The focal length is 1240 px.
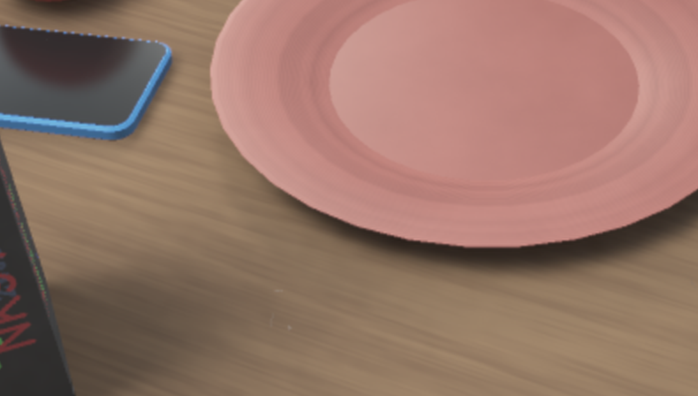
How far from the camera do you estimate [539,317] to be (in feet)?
1.634

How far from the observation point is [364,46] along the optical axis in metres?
0.633

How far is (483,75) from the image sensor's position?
2.006ft

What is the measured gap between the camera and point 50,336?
44.6 centimetres

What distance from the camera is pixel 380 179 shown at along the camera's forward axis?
0.550 meters

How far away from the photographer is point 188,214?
0.554m

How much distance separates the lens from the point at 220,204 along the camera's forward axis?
0.558m

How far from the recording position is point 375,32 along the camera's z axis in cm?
64.2

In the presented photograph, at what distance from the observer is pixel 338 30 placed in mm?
641
